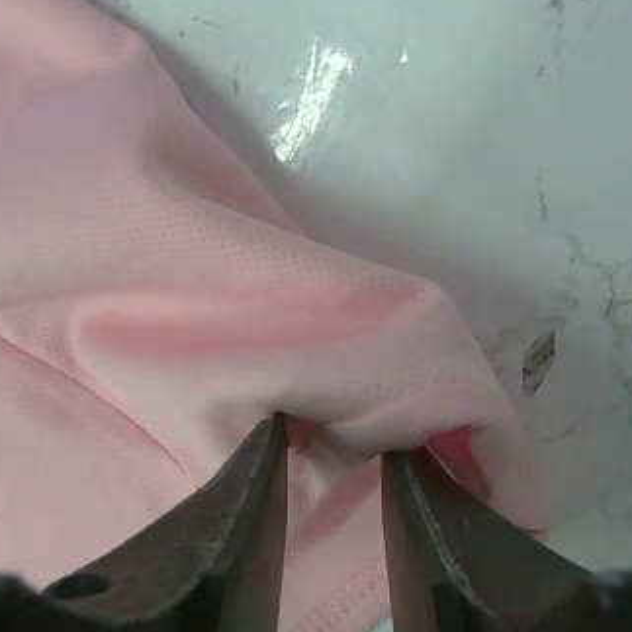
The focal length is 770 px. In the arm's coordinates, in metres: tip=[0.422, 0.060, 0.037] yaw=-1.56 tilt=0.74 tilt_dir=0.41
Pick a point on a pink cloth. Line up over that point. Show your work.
Pink cloth: at (18, 302)
Going straight down, the gripper lands at: (343, 435)
Gap right in the image ~ -0.084 m
Gap up in the image ~ 0.023 m
Image right, in the arm's axes = (cos(yaw), sin(yaw)) = (cos(-1.56), sin(-1.56)) = (0.011, -1.000)
Image up, in the arm's axes = (-sin(yaw), cos(yaw)) = (1.000, 0.011)
Move = gap right * image right + gap up * image up = -0.084 * (0.011, -1.000) + 0.023 * (1.000, 0.011) = (0.022, 0.084) m
Goal = tip + move = (0.422, 0.060) + (0.022, 0.084) = (0.444, 0.144) m
Length of the move = sqrt(0.022**2 + 0.084**2) = 0.087 m
Lined up to begin with (within 0.02 m)? 0.087 >= 0.02, so no
